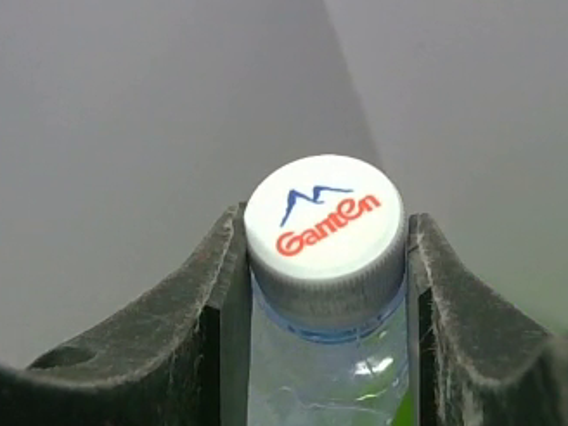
Of the spot at pixel [440, 142] and the spot at pixel [399, 213], the camera is farther from the spot at pixel [440, 142].
The spot at pixel [21, 130] lies at a distance from the spot at pixel [399, 213] of about 43.2 centimetres.
From the spot at pixel [116, 38] to the spot at pixel [96, 200] it is 12.3 centimetres.
The distance between the lens and the spot at pixel [96, 200] is 53.8 centimetres.
The camera is separated from the spot at pixel [111, 298] by 56.0 centimetres.
Measured from the camera, the spot at pixel [191, 38] is 53.5 centimetres away.
